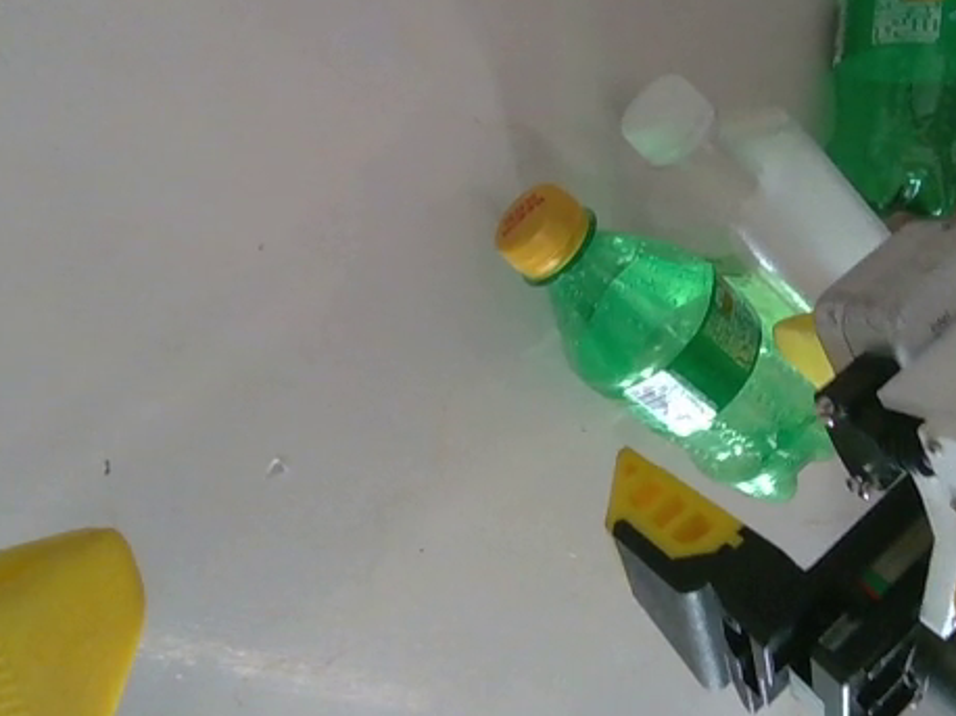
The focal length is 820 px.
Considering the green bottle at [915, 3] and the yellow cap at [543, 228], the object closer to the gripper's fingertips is the yellow cap.
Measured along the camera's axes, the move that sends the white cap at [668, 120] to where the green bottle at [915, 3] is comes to 4.4 inches right, 2.3 inches up and 2.0 inches forward.
